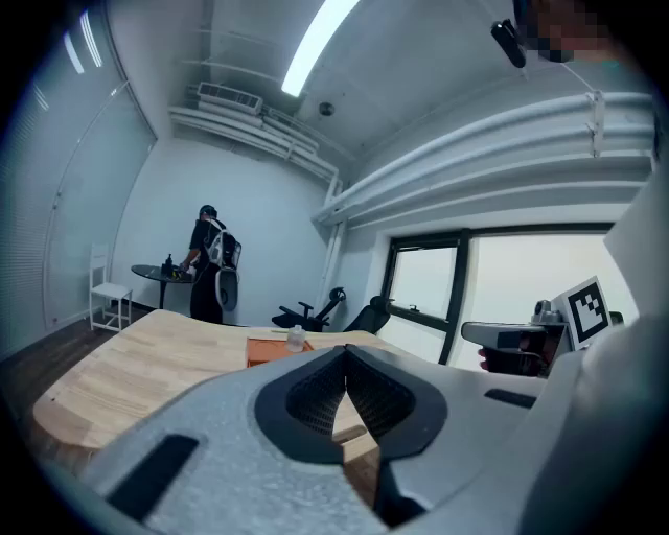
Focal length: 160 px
(1) Of pixel (286, 253) and pixel (432, 308), which sits deeper in the scene?
Solution: Pixel (286, 253).
(2) Tell me the distance between the camera and pixel (203, 353). I need it in meters.
Solution: 0.41 m.
(3) Depth estimate for pixel (254, 322), please. I need it in meters.
Solution: 2.11 m.
(4) Range to pixel (356, 338)? I need it in meters.
Solution: 1.03 m.
